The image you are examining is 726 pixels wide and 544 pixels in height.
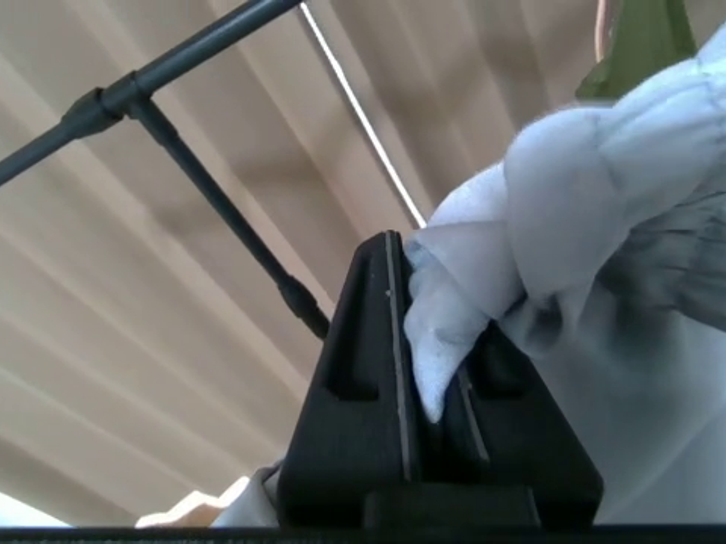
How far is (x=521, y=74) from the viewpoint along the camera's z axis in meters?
0.67

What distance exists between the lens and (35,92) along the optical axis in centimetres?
67.0

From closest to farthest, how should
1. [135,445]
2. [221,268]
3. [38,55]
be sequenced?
[38,55] < [221,268] < [135,445]

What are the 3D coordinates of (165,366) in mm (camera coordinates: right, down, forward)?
(-411, 197, 1039)

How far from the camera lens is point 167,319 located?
953 mm

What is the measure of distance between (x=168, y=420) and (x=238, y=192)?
2.161 ft

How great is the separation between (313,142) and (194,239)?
0.884 ft

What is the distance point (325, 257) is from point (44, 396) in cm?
73.2

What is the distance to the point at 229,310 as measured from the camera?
942 mm

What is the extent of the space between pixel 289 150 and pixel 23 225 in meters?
0.46

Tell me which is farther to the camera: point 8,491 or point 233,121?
point 8,491

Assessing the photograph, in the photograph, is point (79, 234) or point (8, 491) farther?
point (8, 491)

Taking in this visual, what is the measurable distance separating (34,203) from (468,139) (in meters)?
0.68

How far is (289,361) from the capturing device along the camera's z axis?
3.422 feet

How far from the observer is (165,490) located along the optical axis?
135.4 cm

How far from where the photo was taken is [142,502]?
4.580ft

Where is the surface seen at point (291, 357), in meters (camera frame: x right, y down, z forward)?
(-0.148, 0.177, 1.030)

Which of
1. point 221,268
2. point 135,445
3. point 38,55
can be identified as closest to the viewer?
point 38,55

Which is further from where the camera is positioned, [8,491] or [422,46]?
[8,491]

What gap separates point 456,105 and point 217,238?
43.4 centimetres

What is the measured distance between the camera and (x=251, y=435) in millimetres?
1212

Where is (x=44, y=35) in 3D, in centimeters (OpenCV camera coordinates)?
(-40.0, -29.8, 62.5)

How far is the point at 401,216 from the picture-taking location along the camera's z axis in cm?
81.3
